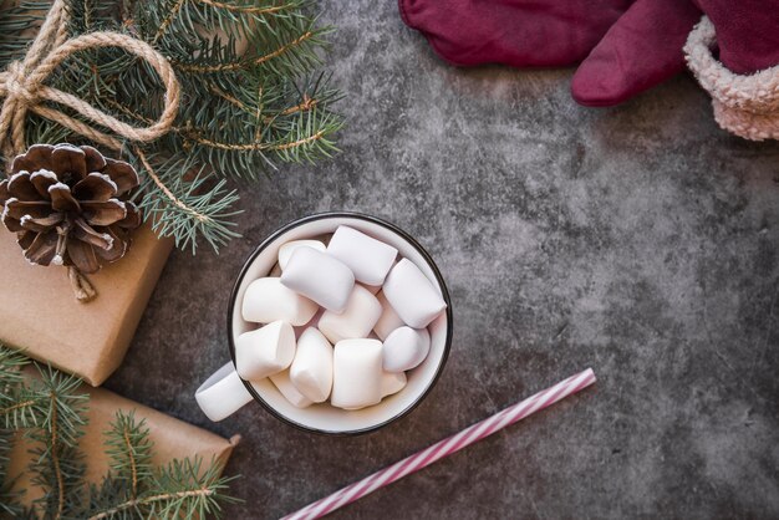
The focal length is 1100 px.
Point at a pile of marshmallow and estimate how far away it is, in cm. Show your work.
Location: (337, 322)
Edges: (235, 355), (437, 290)
Apparent size = sqrt((437 - 235)**2 + (355 - 290)**2) = 212 px
Real size ~ 8.1 cm
Depth = focal length * real size / apparent size = 1100 * 8.1 / 212 = 42.0 cm
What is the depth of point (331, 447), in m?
0.495
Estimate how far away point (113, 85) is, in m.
0.423
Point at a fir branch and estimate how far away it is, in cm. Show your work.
Location: (188, 205)
Edges: (143, 168), (234, 236)
Apparent size = sqrt((234 - 143)**2 + (236 - 168)**2) = 114 px
Real size ~ 4.3 cm
Depth = focal length * real size / apparent size = 1100 * 4.3 / 114 = 41.5 cm
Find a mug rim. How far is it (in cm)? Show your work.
Location: (335, 217)
Edges: (298, 219), (385, 426)
Apparent size = sqrt((385 - 298)**2 + (426 - 219)**2) = 225 px
Real size ~ 8.7 cm
Depth = focal length * real size / apparent size = 1100 * 8.7 / 225 = 42.5 cm
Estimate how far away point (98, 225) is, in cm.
41.8
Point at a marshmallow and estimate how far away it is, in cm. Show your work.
Location: (275, 304)
Edges: (244, 296), (315, 311)
Apparent size = sqrt((315 - 244)**2 + (311 - 296)**2) = 73 px
Real size ~ 2.8 cm
Depth = focal length * real size / apparent size = 1100 * 2.8 / 73 = 42.2 cm
